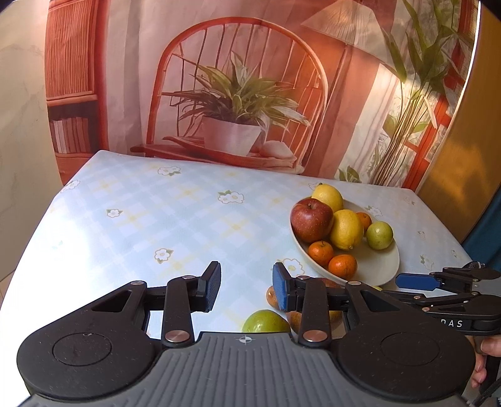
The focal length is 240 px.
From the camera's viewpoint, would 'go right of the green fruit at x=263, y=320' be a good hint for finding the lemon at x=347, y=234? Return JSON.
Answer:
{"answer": "yes"}
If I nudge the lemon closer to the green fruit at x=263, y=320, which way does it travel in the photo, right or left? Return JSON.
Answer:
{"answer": "left"}
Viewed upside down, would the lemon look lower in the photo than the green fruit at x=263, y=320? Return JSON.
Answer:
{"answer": "yes"}
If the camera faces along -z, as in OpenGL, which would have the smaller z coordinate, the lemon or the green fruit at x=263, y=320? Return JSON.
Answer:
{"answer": "the lemon"}
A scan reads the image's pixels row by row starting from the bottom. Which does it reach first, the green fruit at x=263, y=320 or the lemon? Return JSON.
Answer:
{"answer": "the green fruit"}
